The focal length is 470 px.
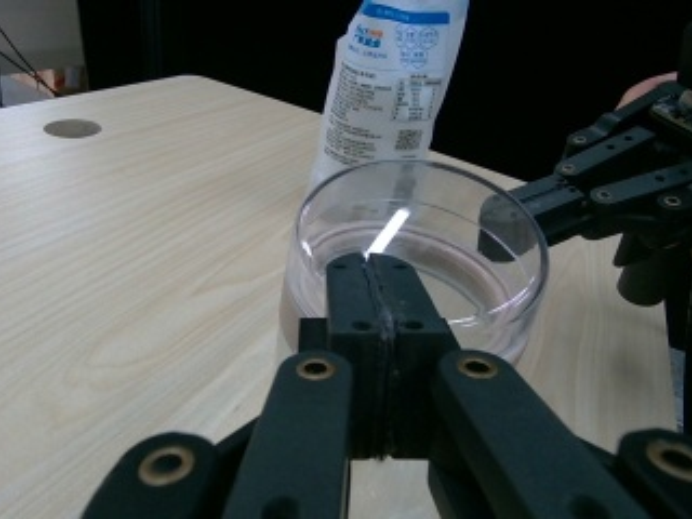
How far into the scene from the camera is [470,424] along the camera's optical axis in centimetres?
6.2

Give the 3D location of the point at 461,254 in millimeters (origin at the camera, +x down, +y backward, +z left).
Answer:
(-2, -172, -42)

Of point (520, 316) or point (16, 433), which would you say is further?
point (16, 433)

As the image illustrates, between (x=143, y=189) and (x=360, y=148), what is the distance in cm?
17.9

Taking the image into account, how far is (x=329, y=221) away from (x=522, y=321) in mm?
71

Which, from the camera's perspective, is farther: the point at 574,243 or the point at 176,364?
the point at 574,243

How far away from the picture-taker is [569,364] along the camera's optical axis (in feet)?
0.942

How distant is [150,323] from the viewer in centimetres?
24.8

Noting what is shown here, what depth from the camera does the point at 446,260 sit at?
0.566ft

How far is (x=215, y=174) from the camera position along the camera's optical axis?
0.416 meters

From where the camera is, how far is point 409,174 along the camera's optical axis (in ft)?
0.572

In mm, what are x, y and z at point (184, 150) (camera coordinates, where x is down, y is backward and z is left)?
(-105, -446, 155)

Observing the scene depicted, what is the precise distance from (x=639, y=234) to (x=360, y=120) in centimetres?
17.8

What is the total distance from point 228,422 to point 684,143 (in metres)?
0.239

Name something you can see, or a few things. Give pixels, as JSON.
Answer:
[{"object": "jar", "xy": [416, 254]}]

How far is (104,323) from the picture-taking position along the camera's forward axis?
0.793 ft

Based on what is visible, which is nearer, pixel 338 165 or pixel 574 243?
pixel 338 165

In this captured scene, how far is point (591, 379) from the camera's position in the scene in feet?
0.913
